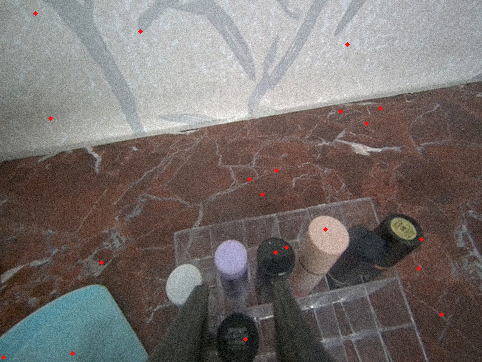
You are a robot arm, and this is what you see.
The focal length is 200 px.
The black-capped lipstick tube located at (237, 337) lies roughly 0.02 metres from the fingertips.
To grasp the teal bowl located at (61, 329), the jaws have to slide left.
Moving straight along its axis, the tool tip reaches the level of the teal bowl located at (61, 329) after 0.04 metres.
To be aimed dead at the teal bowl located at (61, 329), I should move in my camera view down.
